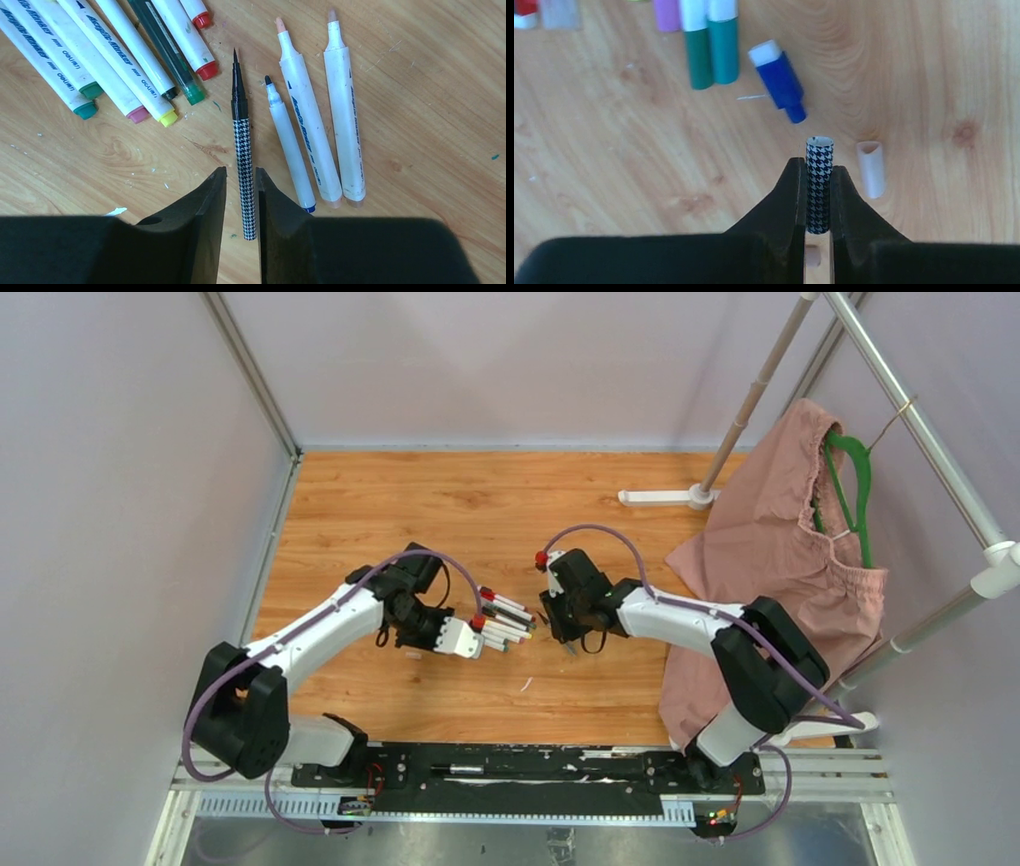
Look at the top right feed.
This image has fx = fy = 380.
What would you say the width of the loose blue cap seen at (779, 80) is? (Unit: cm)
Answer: 1.6
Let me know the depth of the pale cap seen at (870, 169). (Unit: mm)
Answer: 193
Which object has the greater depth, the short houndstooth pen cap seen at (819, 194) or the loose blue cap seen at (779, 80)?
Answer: loose blue cap
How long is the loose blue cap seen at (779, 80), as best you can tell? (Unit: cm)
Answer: 4.2
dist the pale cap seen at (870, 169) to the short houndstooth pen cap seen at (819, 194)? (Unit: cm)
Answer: 7.7
